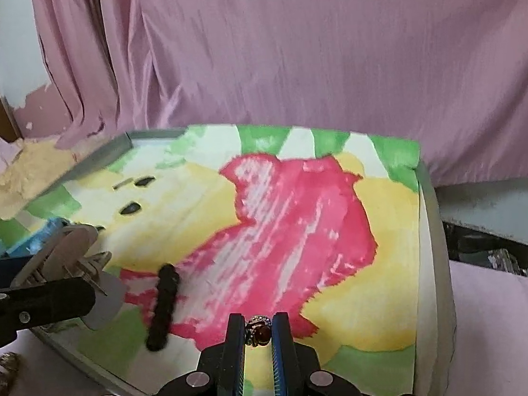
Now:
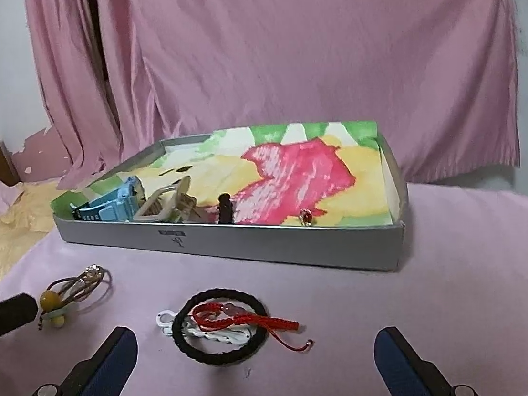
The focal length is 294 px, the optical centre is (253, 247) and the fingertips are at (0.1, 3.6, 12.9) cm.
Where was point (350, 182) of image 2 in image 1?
[367, 254]
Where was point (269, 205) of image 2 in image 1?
[231, 294]
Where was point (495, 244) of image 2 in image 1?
out of view
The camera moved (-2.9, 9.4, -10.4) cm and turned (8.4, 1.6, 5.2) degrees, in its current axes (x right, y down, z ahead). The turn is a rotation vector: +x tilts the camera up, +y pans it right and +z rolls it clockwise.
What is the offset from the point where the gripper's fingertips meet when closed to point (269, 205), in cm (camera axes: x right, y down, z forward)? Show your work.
In image 1: (231, 294)
Lens distortion: small
Without the rotation = (231, 294) rotated by (-8.4, -1.6, -5.2) degrees = (228, 342)
Disparity in y = 342 - 205 = 137 px
Pixels from centre = 342 - 247 = 95 px
Depth = (focal length · move down - pixels from centre · move ahead) / disparity = (294 · 9.4 - 95 · (-10.4)) / 137 = (2763.6 - (-988)) / 137 = 3751.6 / 137 = 27.4 cm
Right of the camera = (x - centre x) · depth / focal length = (269 - 253) · 27.4 / 294 = 1.5 cm
Down from the camera = (y - centre y) · depth / focal length = (205 - 247) · 27.4 / 294 = -3.9 cm
From the fingertips = (right, down, depth) - fingertips = (1.5, -3.9, 27.4) - (0.1, 3.6, 12.9) = (1.4, -7.5, 14.5) cm
Between the fingers? no
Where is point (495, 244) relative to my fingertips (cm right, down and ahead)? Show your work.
In image 1: out of view, so can't triangulate
Depth by eye ≈ 18.6 cm
Right of the camera ≈ 20.6 cm
Down from the camera ≈ -0.3 cm
From the fingertips = (right, down, depth) - fingertips = (20.6, -0.3, 18.6) - (0.1, 3.6, 12.9) = (20.5, -3.9, 5.7) cm
Between the fingers? no
